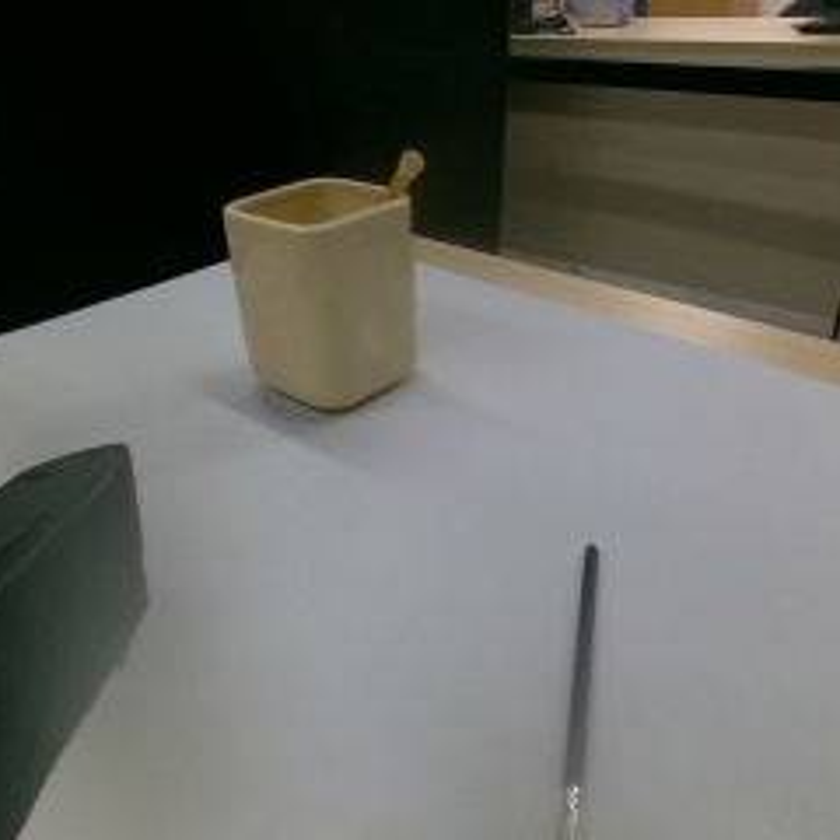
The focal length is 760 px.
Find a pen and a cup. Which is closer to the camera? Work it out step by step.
Pen: pixel (593, 554), depth ≈ 31.6 cm
Cup: pixel (313, 232), depth ≈ 37.4 cm
Comparison: 31.6 < 37.4
Closer: pen
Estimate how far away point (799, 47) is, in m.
1.14
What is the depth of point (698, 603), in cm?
29.4
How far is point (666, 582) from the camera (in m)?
0.30
